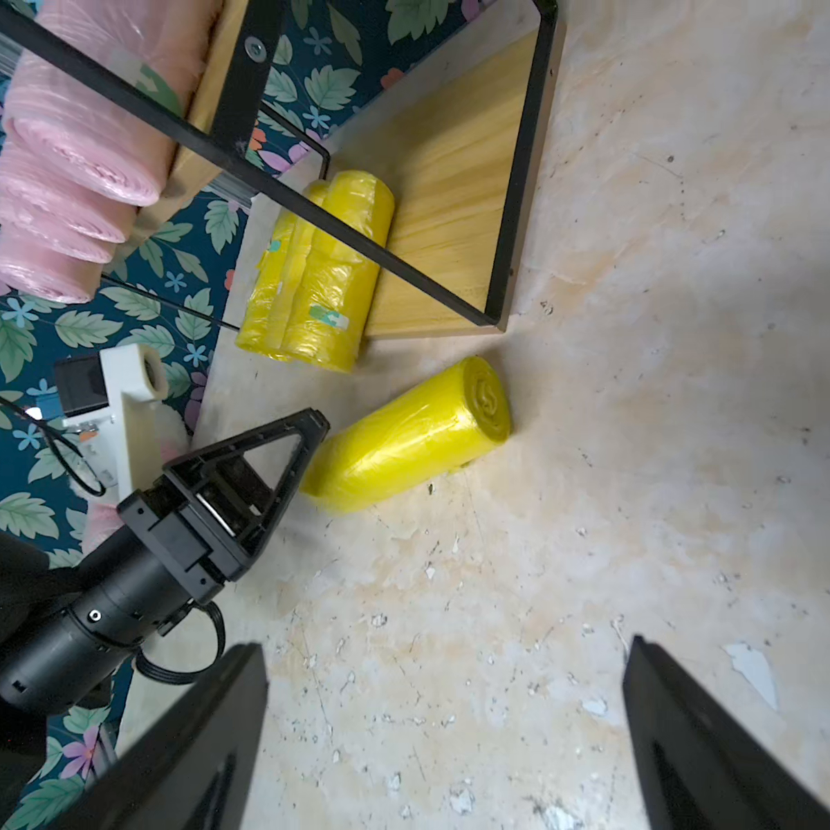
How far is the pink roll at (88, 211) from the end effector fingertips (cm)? about 23.6 cm
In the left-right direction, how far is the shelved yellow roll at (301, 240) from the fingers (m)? left 0.106 m
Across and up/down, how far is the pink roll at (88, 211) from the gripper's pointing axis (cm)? left 15.8 cm, then up 6.7 cm
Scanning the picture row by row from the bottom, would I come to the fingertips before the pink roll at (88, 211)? yes
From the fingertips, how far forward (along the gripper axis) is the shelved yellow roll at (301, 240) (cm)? about 31.9 cm
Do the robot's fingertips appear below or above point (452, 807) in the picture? above
